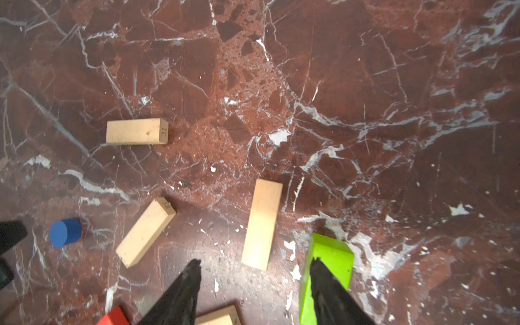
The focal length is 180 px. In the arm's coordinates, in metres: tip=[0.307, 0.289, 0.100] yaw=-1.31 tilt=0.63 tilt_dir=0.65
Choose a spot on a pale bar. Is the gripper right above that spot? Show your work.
Pale bar: pixel (262, 224)
Where the gripper would land: (272, 232)
Offset right in the picture ~ -0.010 m
Offset up in the picture ~ 0.007 m
Picture right, in the arm's axes = (cos(yaw), sin(yaw)) = (cos(-1.31), sin(-1.31)) = (0.258, -0.966)
Picture up, in the arm's axes = (-sin(yaw), cos(yaw)) = (0.966, 0.258)
Move = offset right * picture right + offset up * picture up = -0.010 * (0.258, -0.966) + 0.007 * (0.966, 0.258) = (0.004, 0.011) m
Target = tip + move = (0.307, 0.289) + (0.004, 0.011) = (0.311, 0.300) m
Length of the move = sqrt(0.004**2 + 0.011**2) = 0.012 m
Lined up (within 0.02 m)? 0.012 < 0.02, so yes
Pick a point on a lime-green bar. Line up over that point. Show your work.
Lime-green bar: pixel (338, 263)
Where the gripper would land: (272, 232)
Offset right in the picture ~ 0.053 m
Offset up in the picture ~ -0.015 m
Picture right, in the arm's axes = (cos(yaw), sin(yaw)) = (cos(-1.31), sin(-1.31)) = (0.258, -0.966)
Picture up, in the arm's axes = (-sin(yaw), cos(yaw)) = (0.966, 0.258)
Move = offset right * picture right + offset up * picture up = 0.053 * (0.258, -0.966) + (-0.015) * (0.966, 0.258) = (-0.001, -0.055) m
Target = tip + move = (0.307, 0.289) + (-0.001, -0.055) = (0.306, 0.234) m
Length of the move = sqrt((-0.001)**2 + (-0.055)**2) = 0.055 m
Lined up to begin with (within 0.02 m)? 0.055 >= 0.02, so no
